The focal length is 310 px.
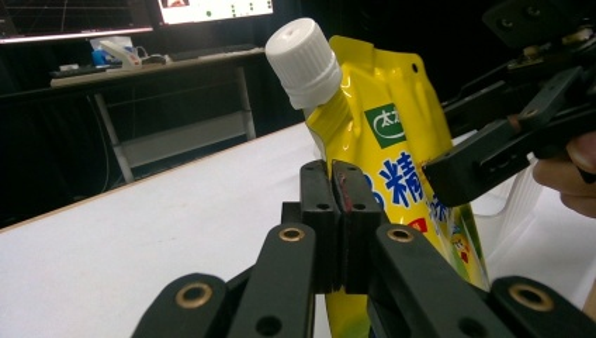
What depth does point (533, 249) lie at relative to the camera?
0.28 metres

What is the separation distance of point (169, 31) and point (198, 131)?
536mm

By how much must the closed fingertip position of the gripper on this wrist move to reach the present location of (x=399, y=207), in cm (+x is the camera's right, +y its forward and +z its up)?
(3.0, 0.5, -0.7)

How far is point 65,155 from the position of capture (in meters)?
1.51

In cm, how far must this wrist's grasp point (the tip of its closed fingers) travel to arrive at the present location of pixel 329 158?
1.4

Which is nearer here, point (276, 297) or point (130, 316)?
point (276, 297)

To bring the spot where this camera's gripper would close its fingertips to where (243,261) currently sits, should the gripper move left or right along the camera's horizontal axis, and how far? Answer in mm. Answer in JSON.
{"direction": "left", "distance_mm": 63}

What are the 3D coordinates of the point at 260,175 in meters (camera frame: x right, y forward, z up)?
(-0.057, 0.462, -0.009)

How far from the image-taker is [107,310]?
261 mm

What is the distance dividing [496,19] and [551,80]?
2.56 inches

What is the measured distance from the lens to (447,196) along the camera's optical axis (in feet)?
0.42

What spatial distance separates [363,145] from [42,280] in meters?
0.35

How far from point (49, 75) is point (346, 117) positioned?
165.3 centimetres

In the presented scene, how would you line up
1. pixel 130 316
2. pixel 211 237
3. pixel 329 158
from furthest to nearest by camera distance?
pixel 211 237 → pixel 130 316 → pixel 329 158

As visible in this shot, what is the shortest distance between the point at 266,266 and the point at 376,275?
2.9 cm

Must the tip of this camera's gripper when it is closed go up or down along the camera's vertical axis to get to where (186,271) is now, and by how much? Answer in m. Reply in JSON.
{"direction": "down", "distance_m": 0.091}

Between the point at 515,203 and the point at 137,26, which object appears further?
the point at 137,26

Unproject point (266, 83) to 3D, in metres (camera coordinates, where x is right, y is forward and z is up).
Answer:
(-0.199, 1.908, 0.534)

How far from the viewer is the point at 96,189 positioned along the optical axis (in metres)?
1.64

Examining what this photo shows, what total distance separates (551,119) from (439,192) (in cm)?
5.9

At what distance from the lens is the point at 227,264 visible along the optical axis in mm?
299

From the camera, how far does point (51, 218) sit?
1.344 ft

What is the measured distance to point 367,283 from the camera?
79mm

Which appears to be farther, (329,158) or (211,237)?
(211,237)

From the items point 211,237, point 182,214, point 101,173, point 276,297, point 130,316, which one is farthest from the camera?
point 101,173

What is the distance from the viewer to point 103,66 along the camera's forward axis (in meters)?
1.22

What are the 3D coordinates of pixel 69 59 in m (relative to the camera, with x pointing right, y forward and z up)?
(-1.002, 1.325, 0.479)
